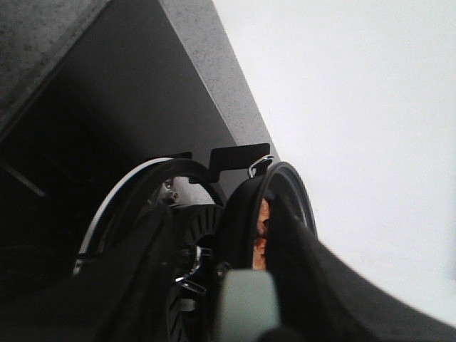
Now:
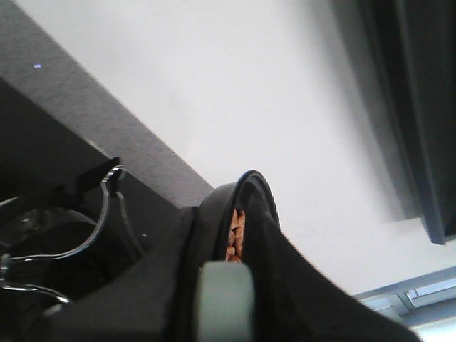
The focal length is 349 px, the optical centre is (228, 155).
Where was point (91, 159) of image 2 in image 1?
[217, 130]
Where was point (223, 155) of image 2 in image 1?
[320, 158]
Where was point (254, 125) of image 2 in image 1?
[370, 139]
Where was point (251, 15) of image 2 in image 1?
[436, 22]
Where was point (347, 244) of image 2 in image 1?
[397, 282]
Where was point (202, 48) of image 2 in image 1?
[361, 43]
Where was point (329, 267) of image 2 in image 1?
hidden
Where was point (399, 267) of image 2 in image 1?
hidden
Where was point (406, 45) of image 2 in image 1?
out of view
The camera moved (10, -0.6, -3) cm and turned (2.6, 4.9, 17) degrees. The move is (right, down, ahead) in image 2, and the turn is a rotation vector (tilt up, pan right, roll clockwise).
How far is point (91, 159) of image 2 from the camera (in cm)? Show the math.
Match in image 1: (217, 130)
Lens distortion: small
With the camera's turn undone = (217, 130) rotated by (-2.6, -4.9, -17) degrees = (183, 154)
Disparity in x = 183 − 91 = 92 px
Pixels from centre = 183 − 228 = -45 px
Depth = (focal length × move right − pixels from centre × move ahead) / disparity = (349 × 10 − (-45) × (-3)) / 92 = (3490 − 135) / 92 = 3355 / 92 = 36.5 cm
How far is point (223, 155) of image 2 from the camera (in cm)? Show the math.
Match in image 1: (320, 158)
Lens distortion: small
With the camera's turn undone = (320, 158) rotated by (-2.6, -4.9, -17) degrees = (288, 151)
Disparity in x = 288 − 223 = 65 px
Pixels from centre = 288 − 228 = 60 px
Depth = (focal length × move right − pixels from centre × move ahead) / disparity = (349 × 10 − 60 × (-3)) / 65 = (3490 − (-180)) / 65 = 3670 / 65 = 56.5 cm
